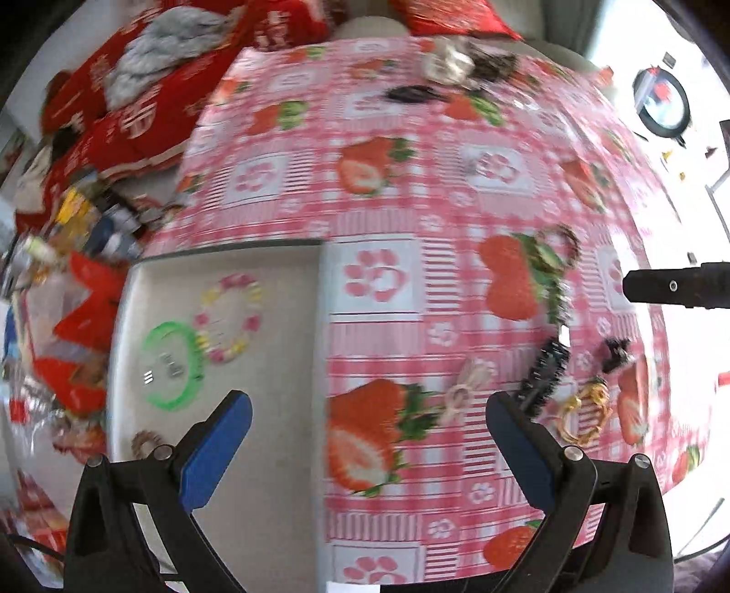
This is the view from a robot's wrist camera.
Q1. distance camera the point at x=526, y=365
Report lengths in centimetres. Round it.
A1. 19 centimetres.

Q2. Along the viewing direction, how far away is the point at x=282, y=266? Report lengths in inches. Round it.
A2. 9 inches or so.

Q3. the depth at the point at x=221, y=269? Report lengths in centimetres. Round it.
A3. Roughly 22 centimetres from the viewpoint.

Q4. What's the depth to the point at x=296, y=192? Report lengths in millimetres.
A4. The depth is 251 millimetres.

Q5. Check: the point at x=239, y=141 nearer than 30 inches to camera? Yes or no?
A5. yes

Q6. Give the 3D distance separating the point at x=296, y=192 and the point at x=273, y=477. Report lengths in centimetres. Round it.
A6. Looks like 25 centimetres.

